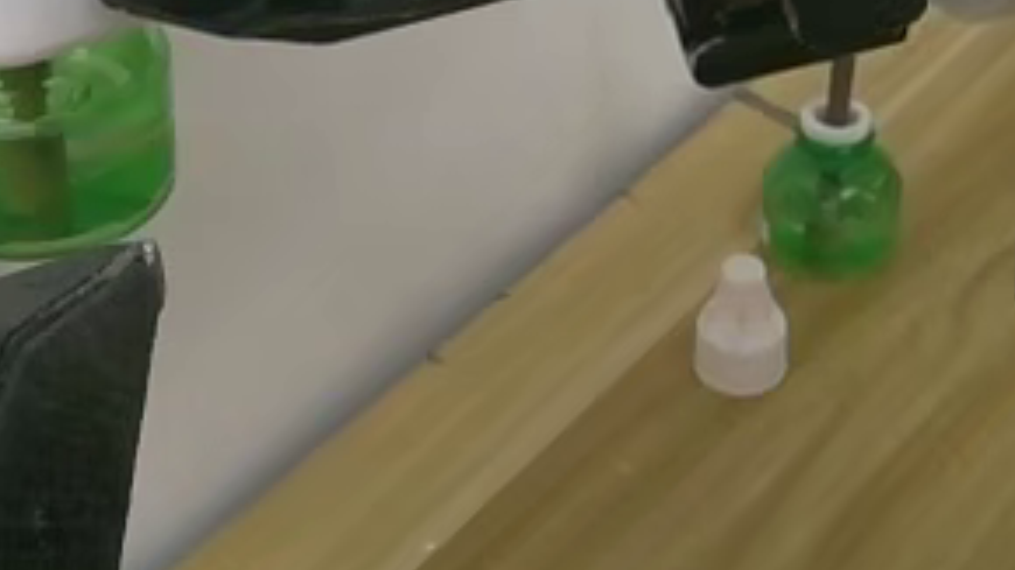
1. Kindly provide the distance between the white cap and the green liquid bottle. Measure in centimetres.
Around 26.4 cm.
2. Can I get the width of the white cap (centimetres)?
Around 2.7 cm.
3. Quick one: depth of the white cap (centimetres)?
Around 41.8 cm.
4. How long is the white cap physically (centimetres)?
Around 4.4 cm.
